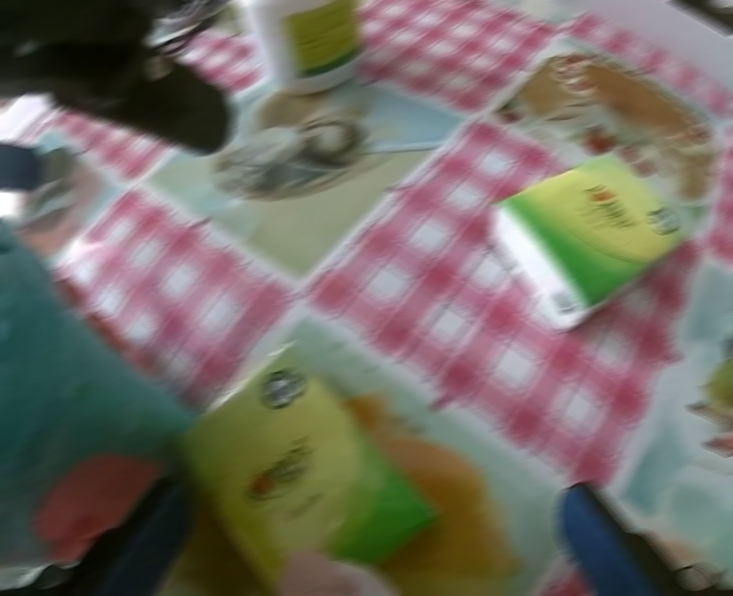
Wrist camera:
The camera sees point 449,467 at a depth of 12.4cm.
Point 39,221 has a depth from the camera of 19.5cm.
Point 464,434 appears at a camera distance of 12.8cm.
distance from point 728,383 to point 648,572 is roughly 11.2cm
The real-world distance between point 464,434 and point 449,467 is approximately 1.1cm.
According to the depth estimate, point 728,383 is 12.5cm from the camera.
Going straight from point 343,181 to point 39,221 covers 17.3cm.
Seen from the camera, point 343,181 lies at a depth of 18.4cm.
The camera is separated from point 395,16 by 25.0cm.
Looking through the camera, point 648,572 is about 5.8cm away.
